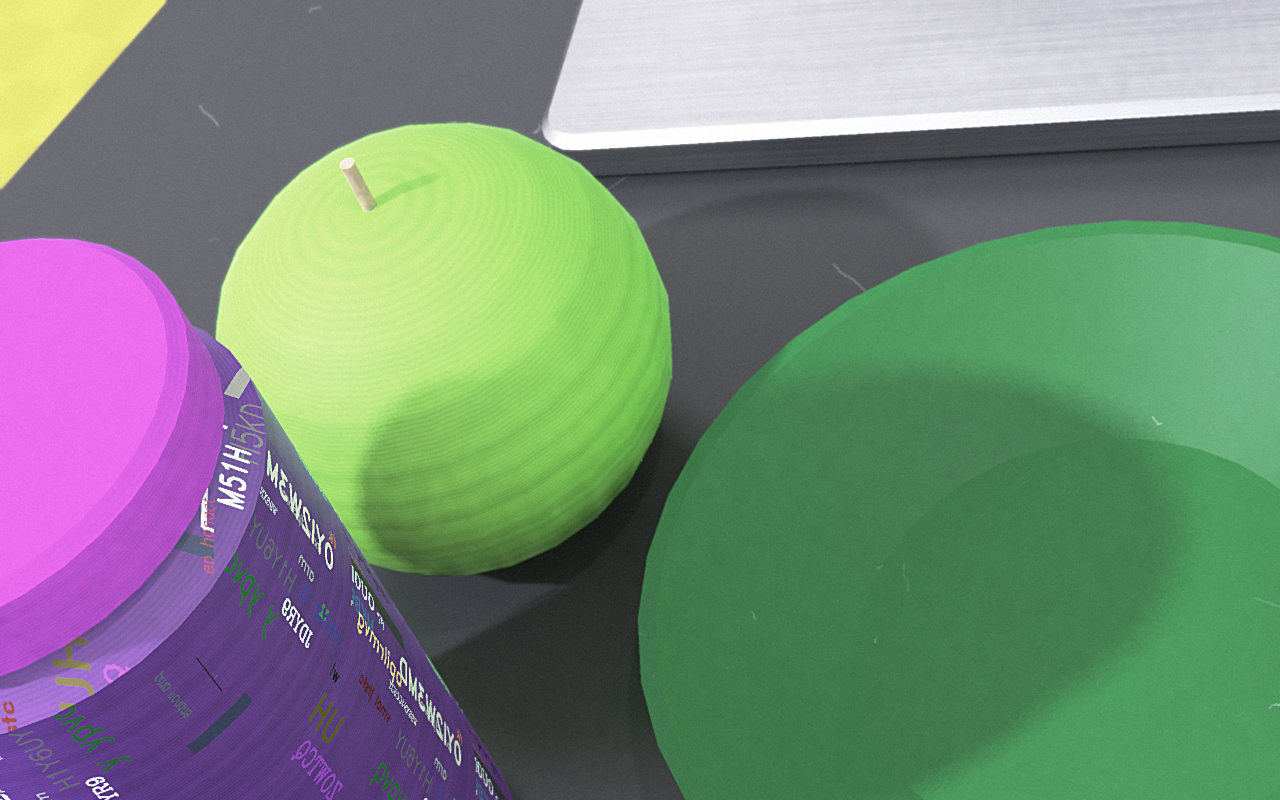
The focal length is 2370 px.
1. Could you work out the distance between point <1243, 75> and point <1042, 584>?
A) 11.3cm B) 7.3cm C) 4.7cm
A
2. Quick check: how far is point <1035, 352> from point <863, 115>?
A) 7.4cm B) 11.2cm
A
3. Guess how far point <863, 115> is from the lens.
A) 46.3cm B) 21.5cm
A
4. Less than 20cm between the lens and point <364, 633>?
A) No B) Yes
A
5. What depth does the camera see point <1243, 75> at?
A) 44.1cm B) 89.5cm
A
